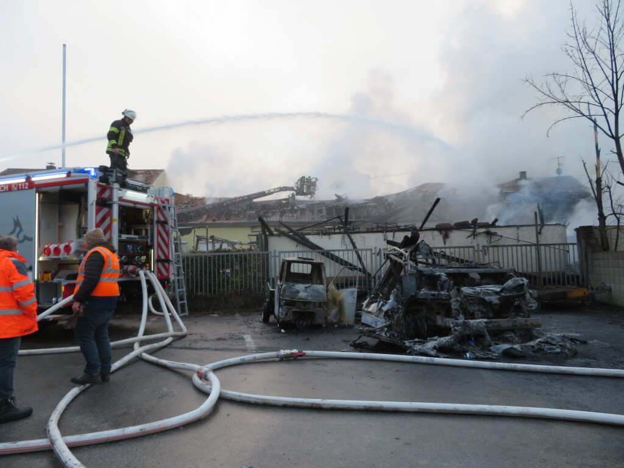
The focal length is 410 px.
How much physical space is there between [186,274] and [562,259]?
10.8 metres

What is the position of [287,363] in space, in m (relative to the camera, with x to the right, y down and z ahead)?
(-0.33, 1.71, 5.39)

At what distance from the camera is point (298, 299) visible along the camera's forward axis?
793 centimetres

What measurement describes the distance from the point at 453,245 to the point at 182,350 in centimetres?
937

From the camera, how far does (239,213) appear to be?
2431cm

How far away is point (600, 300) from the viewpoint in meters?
10.8

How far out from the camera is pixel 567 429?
10.9 ft

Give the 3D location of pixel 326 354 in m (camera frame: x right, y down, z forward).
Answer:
(0.19, 1.59, 5.39)

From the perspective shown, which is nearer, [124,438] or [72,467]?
[72,467]

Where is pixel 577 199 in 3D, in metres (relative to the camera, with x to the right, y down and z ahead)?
(13.21, -1.71, 20.34)

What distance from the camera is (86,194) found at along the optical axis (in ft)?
24.3

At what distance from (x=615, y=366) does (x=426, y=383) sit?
9.11ft

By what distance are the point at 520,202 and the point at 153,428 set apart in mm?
20693

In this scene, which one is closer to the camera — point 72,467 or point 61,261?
point 72,467

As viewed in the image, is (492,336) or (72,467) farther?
(492,336)

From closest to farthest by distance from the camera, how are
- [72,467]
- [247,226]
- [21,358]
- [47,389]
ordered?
[72,467] → [47,389] → [21,358] → [247,226]

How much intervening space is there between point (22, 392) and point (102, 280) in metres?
1.44

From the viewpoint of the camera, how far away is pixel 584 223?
19375 millimetres

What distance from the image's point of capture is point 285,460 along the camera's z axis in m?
2.86

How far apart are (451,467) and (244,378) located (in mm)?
2610

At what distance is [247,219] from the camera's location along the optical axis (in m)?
23.9

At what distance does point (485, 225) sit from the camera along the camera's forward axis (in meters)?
12.7

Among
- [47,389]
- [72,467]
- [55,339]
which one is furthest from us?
[55,339]
